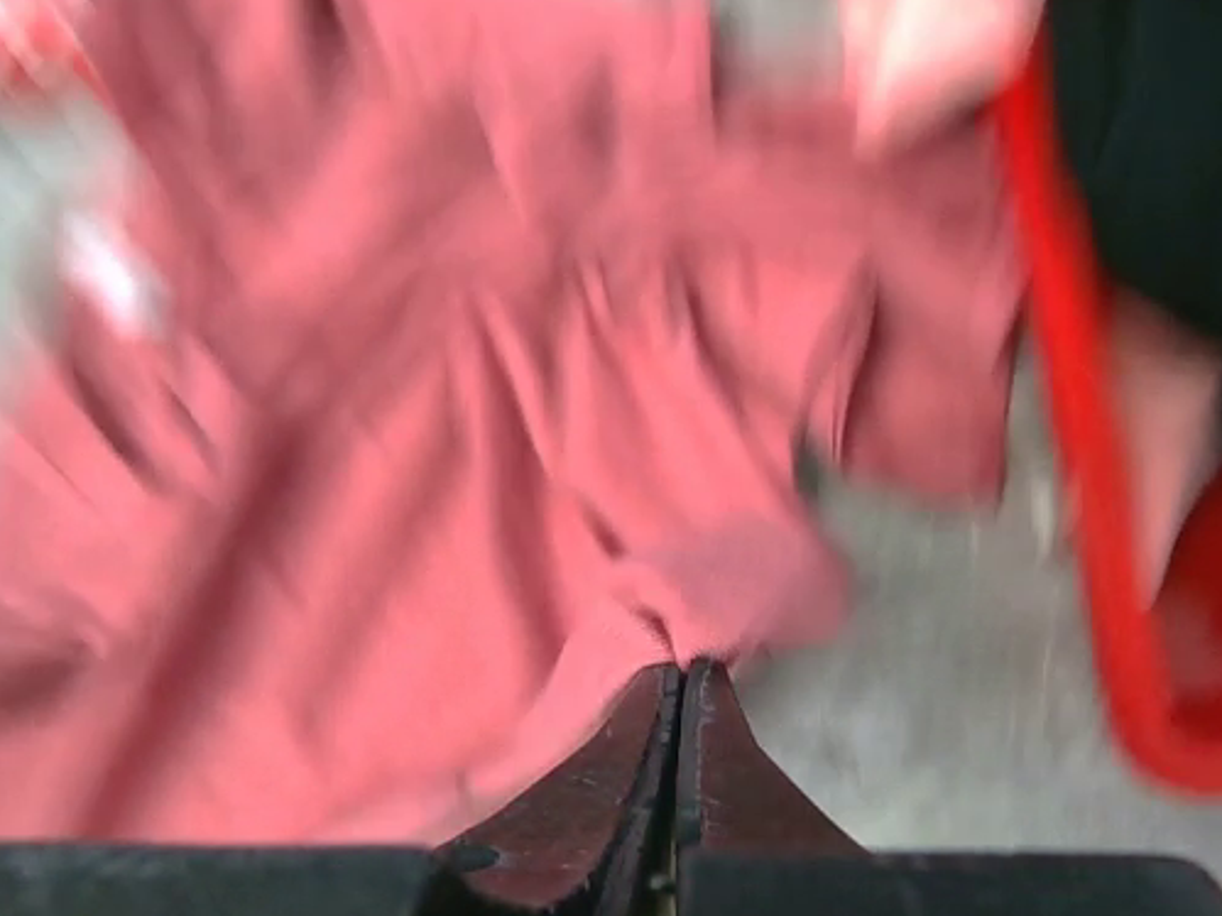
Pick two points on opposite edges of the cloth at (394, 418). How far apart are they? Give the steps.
Physical size ≈ 38.8 cm
Edge pixels: (6, 418), (1002, 418)
Apparent size = 1002 - 6 = 996 px
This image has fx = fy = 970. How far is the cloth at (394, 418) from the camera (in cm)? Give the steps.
Depth = focal length * physical size / apparent size = 970 * 38.8 / 996 = 37.8 cm
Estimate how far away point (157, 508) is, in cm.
34.3
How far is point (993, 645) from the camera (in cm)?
33.2
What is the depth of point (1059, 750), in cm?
32.5
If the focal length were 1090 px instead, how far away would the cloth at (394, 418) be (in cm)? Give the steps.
Depth = focal length * physical size / apparent size = 1090 * 38.8 / 996 = 42.5 cm
